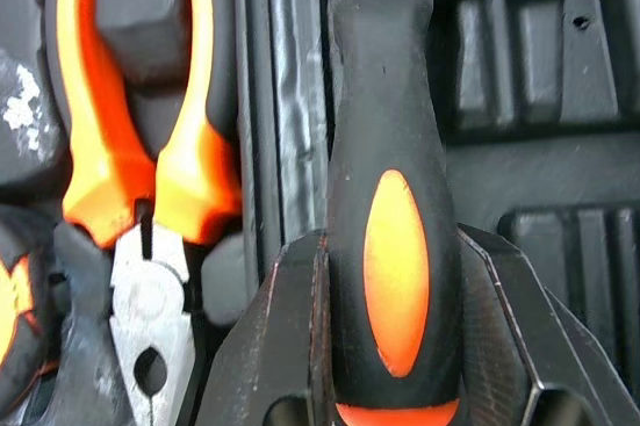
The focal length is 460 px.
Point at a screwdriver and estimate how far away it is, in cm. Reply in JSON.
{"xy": [394, 230], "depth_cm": 7.5}
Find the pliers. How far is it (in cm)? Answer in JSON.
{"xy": [81, 113], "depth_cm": 11.9}
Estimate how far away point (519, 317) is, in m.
0.062
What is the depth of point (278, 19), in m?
0.111
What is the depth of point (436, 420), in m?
0.076
